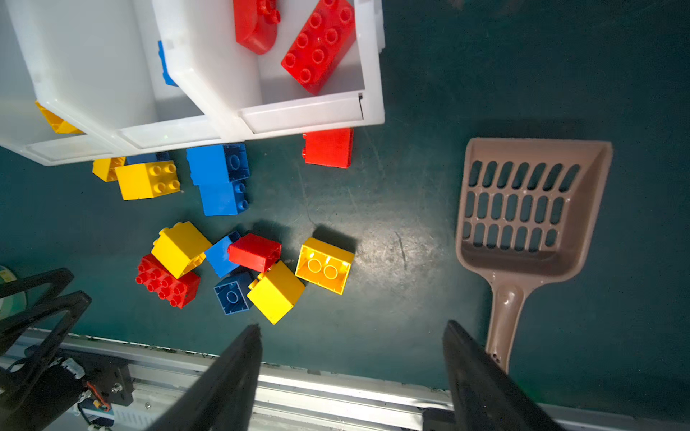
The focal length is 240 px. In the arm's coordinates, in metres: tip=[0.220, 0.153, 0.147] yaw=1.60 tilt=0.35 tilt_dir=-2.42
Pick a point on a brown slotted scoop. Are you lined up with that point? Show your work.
Brown slotted scoop: pixel (533, 183)
Going straight down, the gripper lands at: (377, 225)
Gap right in the image ≈ 0.122 m
Gap up in the image ≈ 0.040 m
Image right, in the arm's axes = (cos(yaw), sin(yaw)) = (cos(1.60), sin(1.60)) = (-0.029, 1.000)
Image up, in the arm's axes = (-sin(yaw), cos(yaw)) = (-1.000, -0.029)
Move = gap right × image right + gap up × image up = 0.122 × (-0.029, 1.000) + 0.040 × (-1.000, -0.029) = (-0.044, 0.121) m
Goal = tip + move = (0.220, 0.153) + (-0.044, 0.121) = (0.176, 0.274) m
Distance to move = √((-0.044)² + 0.121²) = 0.129 m
Lined up (within 0.02 m)? 0.129 ≥ 0.02, so no
